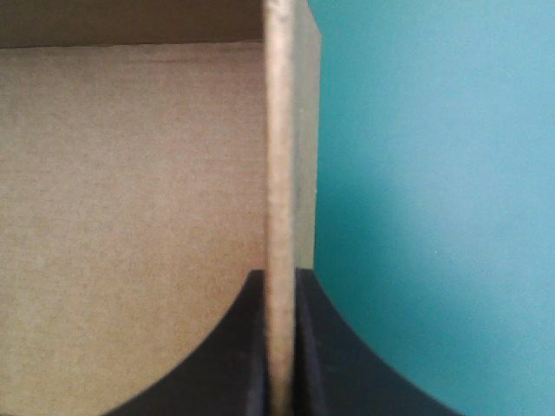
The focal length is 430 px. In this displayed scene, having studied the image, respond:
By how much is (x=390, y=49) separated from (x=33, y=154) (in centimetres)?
22.4

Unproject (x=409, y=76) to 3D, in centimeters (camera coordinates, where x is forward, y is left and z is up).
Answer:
(28.2, -8.7, 7.3)

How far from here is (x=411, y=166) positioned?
0.269m

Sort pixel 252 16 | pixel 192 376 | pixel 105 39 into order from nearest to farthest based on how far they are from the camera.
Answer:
pixel 192 376 → pixel 252 16 → pixel 105 39

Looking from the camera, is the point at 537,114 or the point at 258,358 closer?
the point at 258,358

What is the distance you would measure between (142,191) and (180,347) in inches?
2.62

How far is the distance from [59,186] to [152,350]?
0.077 metres

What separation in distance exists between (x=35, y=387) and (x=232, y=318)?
0.477ft

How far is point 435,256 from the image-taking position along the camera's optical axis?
0.828 feet

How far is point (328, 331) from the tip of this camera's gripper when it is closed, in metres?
0.037

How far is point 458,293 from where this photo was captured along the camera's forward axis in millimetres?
244

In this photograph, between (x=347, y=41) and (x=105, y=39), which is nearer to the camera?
(x=105, y=39)

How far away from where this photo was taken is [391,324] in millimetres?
252

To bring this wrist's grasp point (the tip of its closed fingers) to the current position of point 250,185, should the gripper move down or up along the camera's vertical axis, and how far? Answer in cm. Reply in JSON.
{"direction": "up", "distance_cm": 3.3}

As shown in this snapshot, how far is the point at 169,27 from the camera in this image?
135 millimetres

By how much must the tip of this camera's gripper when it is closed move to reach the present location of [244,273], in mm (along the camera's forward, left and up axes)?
(51, 14, -3)

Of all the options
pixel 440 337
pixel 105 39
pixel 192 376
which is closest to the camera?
pixel 192 376

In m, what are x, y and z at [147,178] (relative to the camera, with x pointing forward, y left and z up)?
(0.171, 0.051, 0.004)

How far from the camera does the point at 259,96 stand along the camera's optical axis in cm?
16.4

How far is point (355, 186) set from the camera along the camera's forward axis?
0.912 feet

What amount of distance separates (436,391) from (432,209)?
101 millimetres

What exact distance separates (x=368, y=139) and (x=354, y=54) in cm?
6.4

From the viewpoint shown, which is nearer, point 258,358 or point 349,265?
point 258,358

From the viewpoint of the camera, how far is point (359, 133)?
28.5 cm

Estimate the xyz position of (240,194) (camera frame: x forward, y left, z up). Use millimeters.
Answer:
(169, 14, -3)

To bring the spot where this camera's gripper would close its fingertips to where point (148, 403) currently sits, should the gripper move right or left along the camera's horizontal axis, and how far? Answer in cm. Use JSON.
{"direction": "left", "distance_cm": 1.9}

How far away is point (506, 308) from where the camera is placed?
235 mm
